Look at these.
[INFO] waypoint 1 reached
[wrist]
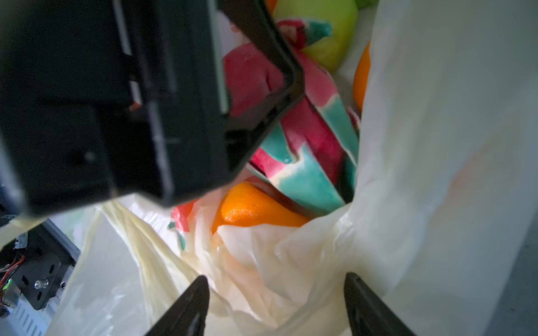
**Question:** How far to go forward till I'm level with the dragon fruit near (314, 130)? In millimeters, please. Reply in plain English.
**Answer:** Close to 38 mm.

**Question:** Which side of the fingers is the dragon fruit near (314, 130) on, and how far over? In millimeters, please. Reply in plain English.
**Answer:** 23 mm right.

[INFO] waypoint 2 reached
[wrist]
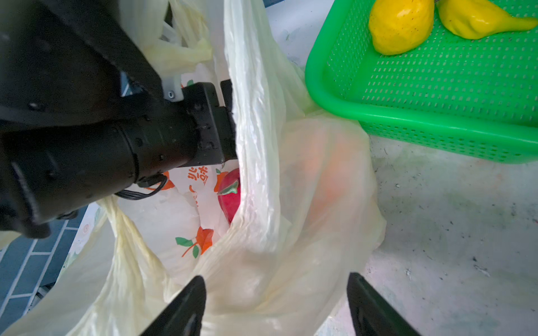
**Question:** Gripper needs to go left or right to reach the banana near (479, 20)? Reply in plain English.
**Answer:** Confirmed: right.

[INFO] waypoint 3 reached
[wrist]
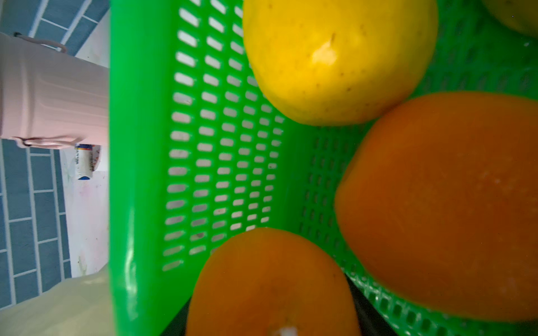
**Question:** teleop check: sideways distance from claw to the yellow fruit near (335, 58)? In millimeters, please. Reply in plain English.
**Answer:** 21 mm right, roughly.

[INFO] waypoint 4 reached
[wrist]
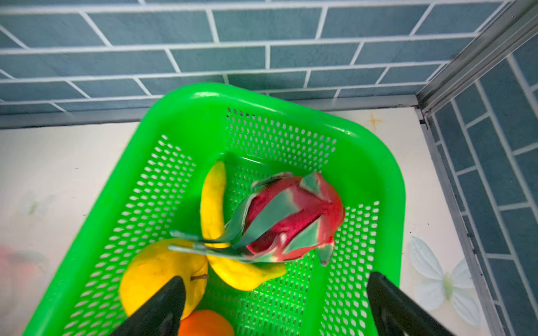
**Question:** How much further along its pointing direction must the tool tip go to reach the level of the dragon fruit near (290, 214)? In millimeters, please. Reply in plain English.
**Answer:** Around 72 mm forward.

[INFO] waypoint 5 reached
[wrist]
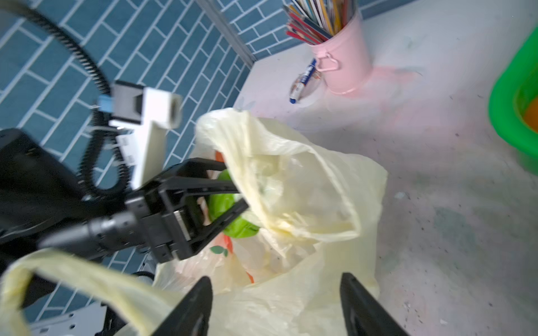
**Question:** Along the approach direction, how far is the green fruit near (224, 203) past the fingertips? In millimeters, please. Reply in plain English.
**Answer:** Approx. 87 mm.

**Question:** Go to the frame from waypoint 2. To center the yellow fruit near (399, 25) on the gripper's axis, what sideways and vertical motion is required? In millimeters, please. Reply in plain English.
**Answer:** Needs 154 mm right and 136 mm up to point at the yellow fruit near (399, 25).

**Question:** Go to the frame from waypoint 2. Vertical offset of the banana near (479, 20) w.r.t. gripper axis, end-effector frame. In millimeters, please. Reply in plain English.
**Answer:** 140 mm up relative to the gripper axis.

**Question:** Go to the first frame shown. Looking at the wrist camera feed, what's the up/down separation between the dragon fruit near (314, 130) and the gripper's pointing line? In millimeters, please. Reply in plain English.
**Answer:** 62 mm up in the wrist view.

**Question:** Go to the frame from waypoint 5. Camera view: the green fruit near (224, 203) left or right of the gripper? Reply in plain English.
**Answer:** Hmm, left.

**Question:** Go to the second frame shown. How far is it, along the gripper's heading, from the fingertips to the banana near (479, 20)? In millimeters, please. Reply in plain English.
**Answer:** Around 208 mm to go.

